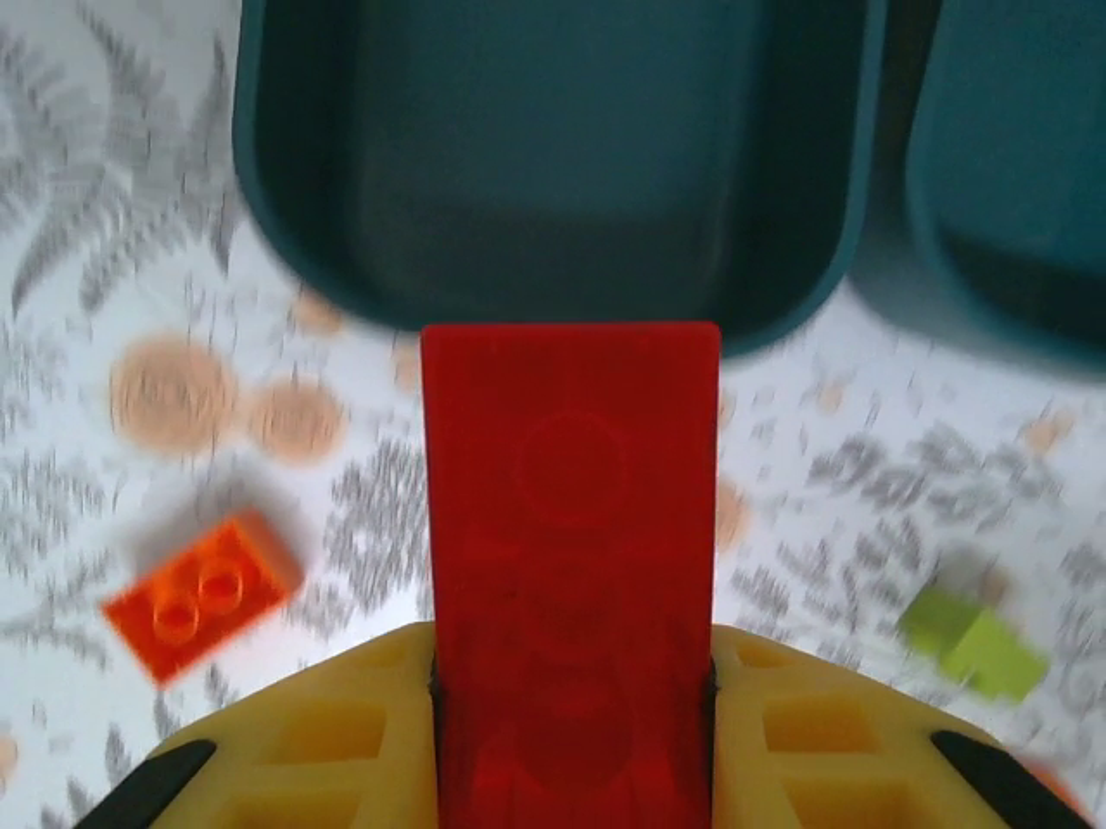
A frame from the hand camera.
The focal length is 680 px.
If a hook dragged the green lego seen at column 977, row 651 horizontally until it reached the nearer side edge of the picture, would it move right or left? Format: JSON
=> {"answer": "right"}
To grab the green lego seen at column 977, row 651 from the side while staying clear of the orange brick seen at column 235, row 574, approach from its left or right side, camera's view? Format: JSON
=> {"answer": "right"}
